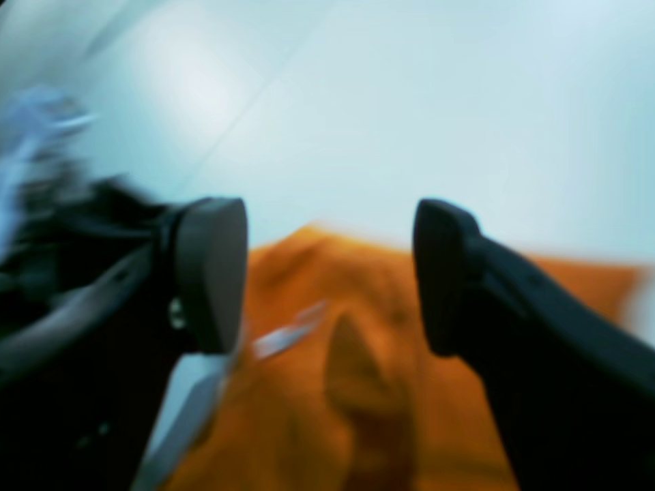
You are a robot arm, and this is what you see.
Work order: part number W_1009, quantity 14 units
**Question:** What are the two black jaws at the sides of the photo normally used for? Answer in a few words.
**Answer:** Gripping and holding objects

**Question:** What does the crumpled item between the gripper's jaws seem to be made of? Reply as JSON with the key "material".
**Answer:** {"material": "fabric"}

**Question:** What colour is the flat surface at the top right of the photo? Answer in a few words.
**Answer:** Pale bluish white

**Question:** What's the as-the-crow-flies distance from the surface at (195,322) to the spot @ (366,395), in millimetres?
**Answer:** 147 mm

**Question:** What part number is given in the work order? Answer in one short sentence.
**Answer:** The part number is W_1009.

